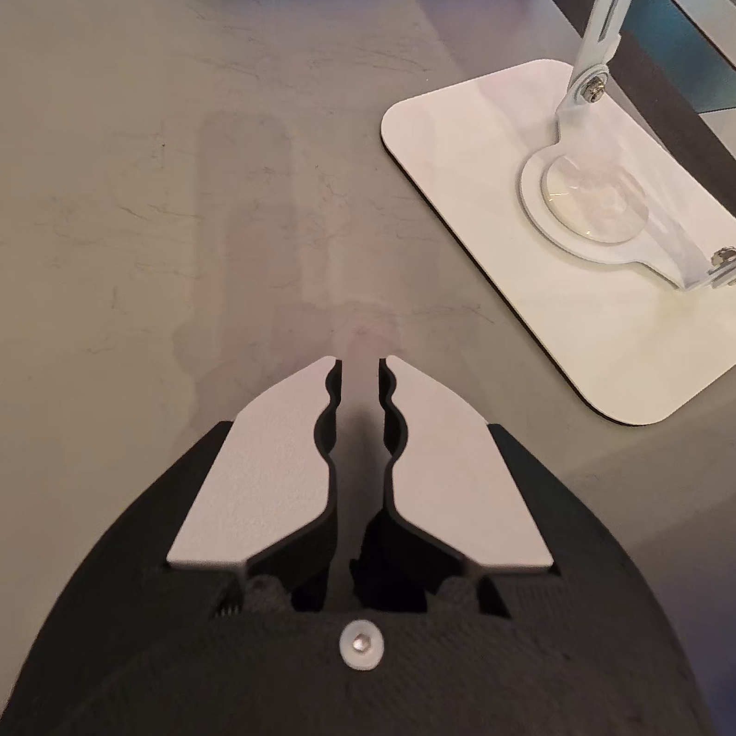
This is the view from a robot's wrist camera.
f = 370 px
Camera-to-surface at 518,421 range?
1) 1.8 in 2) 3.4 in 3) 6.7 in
3
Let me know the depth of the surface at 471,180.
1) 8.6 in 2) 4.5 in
1
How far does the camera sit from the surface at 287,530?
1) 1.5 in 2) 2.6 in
2
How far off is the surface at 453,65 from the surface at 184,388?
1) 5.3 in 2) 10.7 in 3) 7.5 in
2
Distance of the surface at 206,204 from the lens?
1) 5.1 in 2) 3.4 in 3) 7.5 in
3
